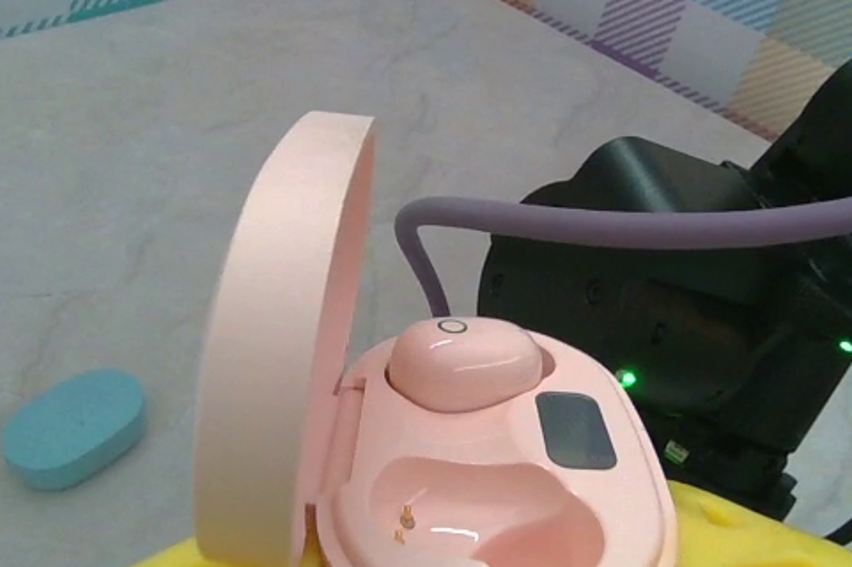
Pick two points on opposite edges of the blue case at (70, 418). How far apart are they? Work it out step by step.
Physical size ≈ 4.5 cm
Opposite edges: (52, 387), (102, 470)
Apparent size = √((102 - 52)² + (470 - 387)²) = 97 px
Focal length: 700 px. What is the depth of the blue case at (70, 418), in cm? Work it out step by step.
Distance = focal length · physical size / apparent size = 700 · 4.5 / 97 = 32.5 cm
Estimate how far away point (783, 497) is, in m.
0.230
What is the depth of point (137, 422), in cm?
32.1
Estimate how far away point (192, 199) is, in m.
0.461
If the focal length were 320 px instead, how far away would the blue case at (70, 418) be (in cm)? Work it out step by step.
Distance = focal length · physical size / apparent size = 320 · 4.5 / 97 = 14.8 cm
